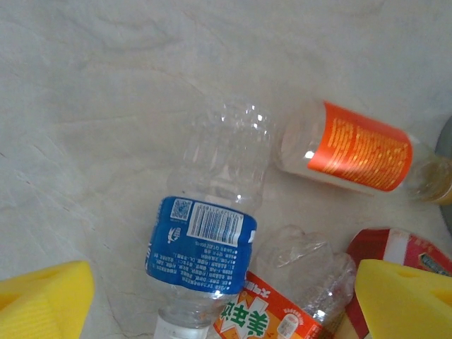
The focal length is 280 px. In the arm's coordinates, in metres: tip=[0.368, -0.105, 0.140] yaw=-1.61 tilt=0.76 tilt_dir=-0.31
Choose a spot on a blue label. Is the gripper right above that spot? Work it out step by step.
Blue label: pixel (201, 247)
Going straight down, the gripper lands at: (197, 266)
Error right in the image ~ 0.002 m
Error up in the image ~ 0.010 m
Image right, in the arm's axes = (cos(yaw), sin(yaw)) = (cos(-1.61), sin(-1.61)) = (-0.039, -0.999)
Image up, in the arm's axes = (-sin(yaw), cos(yaw)) = (0.999, -0.039)
Move = error right * image right + error up * image up = 0.002 * (-0.039, -0.999) + 0.010 * (0.999, -0.039) = (0.010, -0.002) m
Target = tip + move = (0.368, -0.105) + (0.010, -0.002) = (0.378, -0.107) m
Distance to move = sqrt(0.010**2 + (-0.002)**2) = 0.010 m
Lined up (within 0.02 m)? 0.010 < 0.02, so yes
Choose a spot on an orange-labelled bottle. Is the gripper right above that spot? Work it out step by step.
Orange-labelled bottle: pixel (360, 148)
Going straight down, the gripper lands at: (197, 266)
Error right in the image ~ 0.109 m
Error up in the image ~ 0.072 m
Image right, in the arm's axes = (cos(yaw), sin(yaw)) = (cos(-1.61), sin(-1.61)) = (-0.039, -0.999)
Image up, in the arm's axes = (-sin(yaw), cos(yaw)) = (0.999, -0.039)
Move = error right * image right + error up * image up = 0.109 * (-0.039, -0.999) + 0.072 * (0.999, -0.039) = (0.068, -0.112) m
Target = tip + move = (0.368, -0.105) + (0.068, -0.112) = (0.436, -0.217) m
Distance to move = sqrt(0.068**2 + (-0.112)**2) = 0.131 m
Lined up (within 0.02 m)? 0.131 >= 0.02, so no
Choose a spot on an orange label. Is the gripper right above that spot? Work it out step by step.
Orange label: pixel (282, 311)
Going straight down, the gripper lands at: (197, 266)
Error right in the image ~ 0.050 m
Error up in the image ~ -0.026 m
Image right, in the arm's axes = (cos(yaw), sin(yaw)) = (cos(-1.61), sin(-1.61)) = (-0.039, -0.999)
Image up, in the arm's axes = (-sin(yaw), cos(yaw)) = (0.999, -0.039)
Move = error right * image right + error up * image up = 0.050 * (-0.039, -0.999) + (-0.026) * (0.999, -0.039) = (-0.028, -0.049) m
Target = tip + move = (0.368, -0.105) + (-0.028, -0.049) = (0.340, -0.154) m
Distance to move = sqrt((-0.028)**2 + (-0.049)**2) = 0.056 m
Lined up (within 0.02 m)? 0.056 >= 0.02, so no
